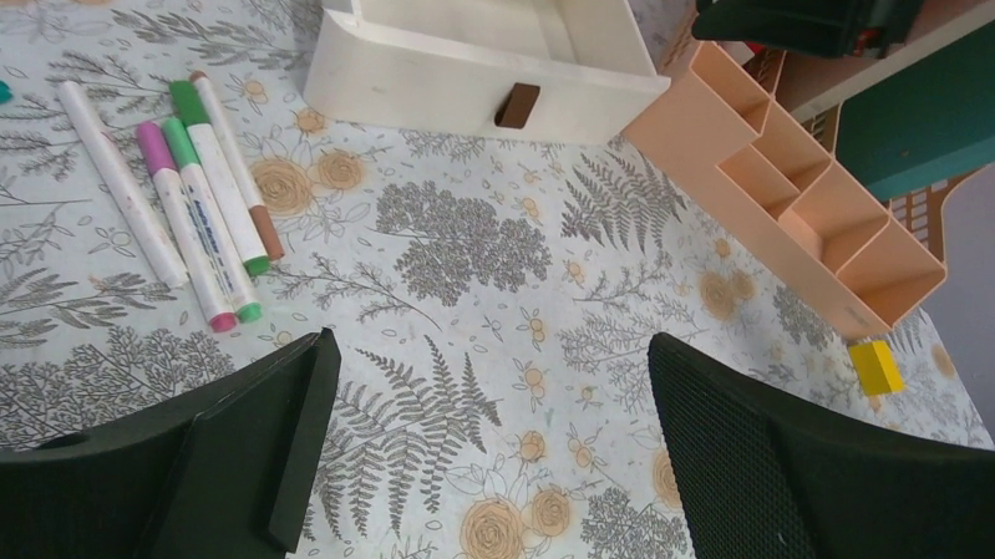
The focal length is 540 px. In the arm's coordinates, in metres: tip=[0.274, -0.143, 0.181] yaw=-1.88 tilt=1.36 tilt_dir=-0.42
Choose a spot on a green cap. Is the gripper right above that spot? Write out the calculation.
Green cap: at (186, 96)
Going straight down, the gripper lands at: (346, 431)
Error right in the picture: about -0.117 m
Error up in the picture: about 0.173 m
Picture right, in the arm's axes = (cos(yaw), sin(yaw)) = (cos(-1.88), sin(-1.88)) = (-0.304, -0.953)
Picture up, in the arm's axes = (-sin(yaw), cos(yaw)) = (0.953, -0.304)
Move = error right * picture right + error up * picture up = -0.117 * (-0.304, -0.953) + 0.173 * (0.953, -0.304) = (0.200, 0.059) m
Goal = tip + move = (0.274, -0.143) + (0.200, 0.059) = (0.474, -0.084) m
Distance to move = sqrt(0.200^2 + 0.059^2) = 0.209 m
Lined up (within 0.02 m)? 0.209 >= 0.02, so no
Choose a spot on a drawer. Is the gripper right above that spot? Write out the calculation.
Drawer: at (523, 34)
Going straight down, the gripper lands at: (346, 431)
Error right in the picture: about 0.106 m
Error up in the picture: about 0.345 m
Picture right, in the arm's axes = (cos(yaw), sin(yaw)) = (cos(-1.88), sin(-1.88)) = (-0.304, -0.953)
Picture up, in the arm's axes = (-sin(yaw), cos(yaw)) = (0.953, -0.304)
Move = error right * picture right + error up * picture up = 0.106 * (-0.304, -0.953) + 0.345 * (0.953, -0.304) = (0.297, -0.206) m
Goal = tip + move = (0.274, -0.143) + (0.297, -0.206) = (0.571, -0.349) m
Distance to move = sqrt(0.297^2 + (-0.206)^2) = 0.361 m
Lined up (within 0.02 m)? 0.361 >= 0.02, so no
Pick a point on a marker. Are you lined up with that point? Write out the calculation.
Marker: at (160, 252)
Going straight down, the gripper lands at: (346, 431)
Error right in the picture: about -0.107 m
Error up in the picture: about 0.077 m
Picture right, in the arm's axes = (cos(yaw), sin(yaw)) = (cos(-1.88), sin(-1.88)) = (-0.304, -0.953)
Picture up, in the arm's axes = (-sin(yaw), cos(yaw)) = (0.953, -0.304)
Move = error right * picture right + error up * picture up = -0.107 * (-0.304, -0.953) + 0.077 * (0.953, -0.304) = (0.106, 0.079) m
Goal = tip + move = (0.274, -0.143) + (0.106, 0.079) = (0.380, -0.064) m
Distance to move = sqrt(0.106^2 + 0.079^2) = 0.132 m
Lined up (within 0.02 m)? 0.132 >= 0.02, so no
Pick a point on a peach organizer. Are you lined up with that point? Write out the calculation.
Peach organizer: at (714, 133)
Going straight down, the gripper lands at: (346, 431)
Error right in the picture: about 0.260 m
Error up in the picture: about 0.255 m
Picture right, in the arm's axes = (cos(yaw), sin(yaw)) = (cos(-1.88), sin(-1.88)) = (-0.304, -0.953)
Picture up, in the arm's axes = (-sin(yaw), cos(yaw)) = (0.953, -0.304)
Move = error right * picture right + error up * picture up = 0.260 * (-0.304, -0.953) + 0.255 * (0.953, -0.304) = (0.164, -0.325) m
Goal = tip + move = (0.274, -0.143) + (0.164, -0.325) = (0.438, -0.468) m
Distance to move = sqrt(0.164^2 + (-0.325)^2) = 0.364 m
Lined up (within 0.02 m)? 0.364 >= 0.02, so no
